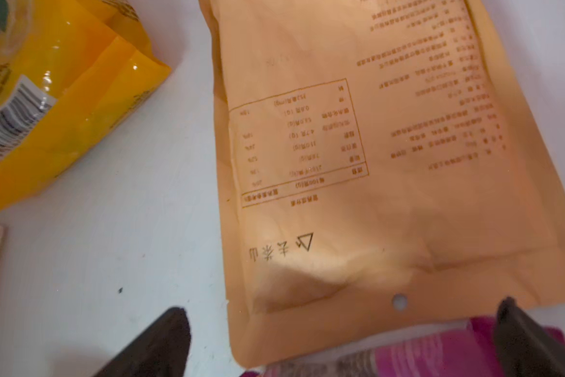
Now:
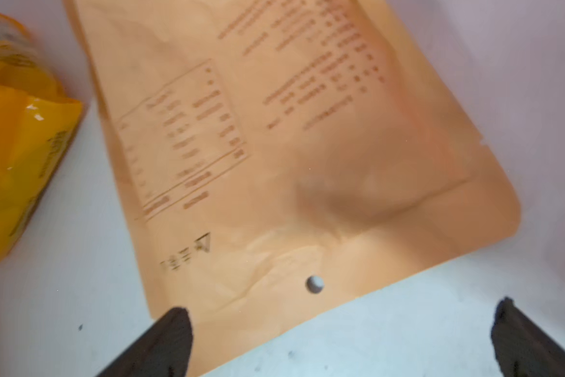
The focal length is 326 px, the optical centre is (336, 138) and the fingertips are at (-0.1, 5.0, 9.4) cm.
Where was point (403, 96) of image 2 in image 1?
[520, 167]
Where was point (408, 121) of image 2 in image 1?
[519, 187]
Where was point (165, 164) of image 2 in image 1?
[281, 159]
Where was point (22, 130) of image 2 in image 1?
[116, 80]
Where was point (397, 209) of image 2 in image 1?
[490, 256]
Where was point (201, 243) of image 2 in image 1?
[302, 241]
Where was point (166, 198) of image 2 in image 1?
[275, 191]
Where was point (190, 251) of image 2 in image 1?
[288, 246]
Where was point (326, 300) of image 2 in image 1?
[407, 318]
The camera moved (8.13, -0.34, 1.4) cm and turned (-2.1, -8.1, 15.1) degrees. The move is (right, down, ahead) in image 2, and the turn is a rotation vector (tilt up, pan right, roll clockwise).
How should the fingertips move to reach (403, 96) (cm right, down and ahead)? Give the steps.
In image 1: (520, 167)
Lens distortion: small
With the camera's turn undone = (520, 167) rotated by (2.1, 8.1, -15.1) degrees = (586, 97)
Parallax in x = 586 - 403 = 183 px
Pixels from centre = 586 - 336 = 250 px
Depth = (focal length · move right - pixels from centre · move ahead) / parallax = (326 · 8.13 - 250 · 1.4) / 183 = (2650.38 - 350) / 183 = 2300.38 / 183 = 12.6 cm
Right of the camera = (x - centre x) · depth / focal length = (403 - 336) · 12.6 / 326 = 2.6 cm
Down from the camera = (y - centre y) · depth / focal length = (96 - 138) · 12.6 / 326 = -1.6 cm
Offset = (right, down, depth) - fingertips = (2.6, -1.6, 12.6) - (-0.1, 5.0, 9.4) = (2.7, -6.6, 3.2) cm
Between the fingers? no
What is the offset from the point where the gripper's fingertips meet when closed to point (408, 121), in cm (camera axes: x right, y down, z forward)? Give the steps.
In image 1: (519, 187)
Lens distortion: small
With the camera's turn undone = (519, 187) rotated by (2.1, 8.1, -15.1) degrees = (590, 119)
Parallax in x = 590 - 408 = 182 px
Pixels from centre = 590 - 336 = 254 px
Depth = (focal length · move right - pixels from centre · move ahead) / parallax = (326 · 8.13 - 254 · 1.4) / 182 = (2650.38 - 355.6) / 182 = 2294.78 / 182 = 12.6 cm
Right of the camera = (x - centre x) · depth / focal length = (408 - 336) · 12.6 / 326 = 2.8 cm
Down from the camera = (y - centre y) · depth / focal length = (121 - 138) · 12.6 / 326 = -0.7 cm
Offset = (right, down, depth) - fingertips = (2.8, -0.7, 12.6) - (-0.1, 5.0, 9.4) = (2.9, -5.7, 3.2) cm
Between the fingers? no
